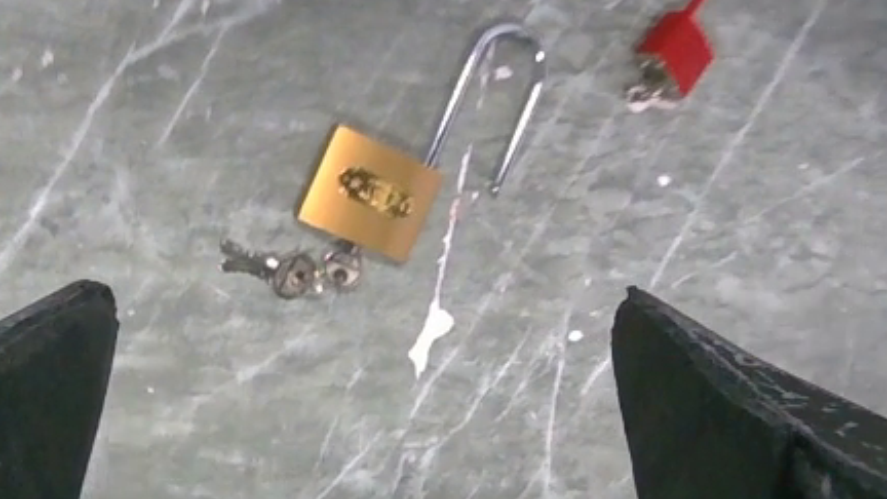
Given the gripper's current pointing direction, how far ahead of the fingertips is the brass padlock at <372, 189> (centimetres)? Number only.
17.4

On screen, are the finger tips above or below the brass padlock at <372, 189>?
below

